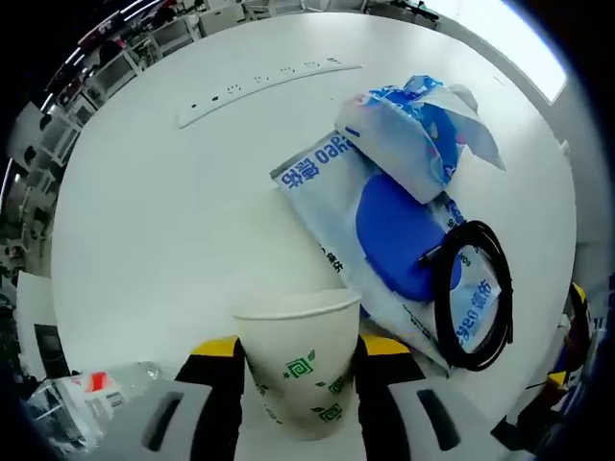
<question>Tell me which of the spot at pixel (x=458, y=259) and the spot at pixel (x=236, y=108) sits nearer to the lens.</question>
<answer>the spot at pixel (x=458, y=259)</answer>
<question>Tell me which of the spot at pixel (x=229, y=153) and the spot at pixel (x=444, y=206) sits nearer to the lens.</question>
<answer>the spot at pixel (x=444, y=206)</answer>
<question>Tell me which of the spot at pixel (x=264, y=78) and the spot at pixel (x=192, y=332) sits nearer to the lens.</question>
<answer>the spot at pixel (x=192, y=332)</answer>
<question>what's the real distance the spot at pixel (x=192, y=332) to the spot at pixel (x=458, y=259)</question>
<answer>23.5 centimeters</answer>
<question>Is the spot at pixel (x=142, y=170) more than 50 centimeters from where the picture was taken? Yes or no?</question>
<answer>no</answer>
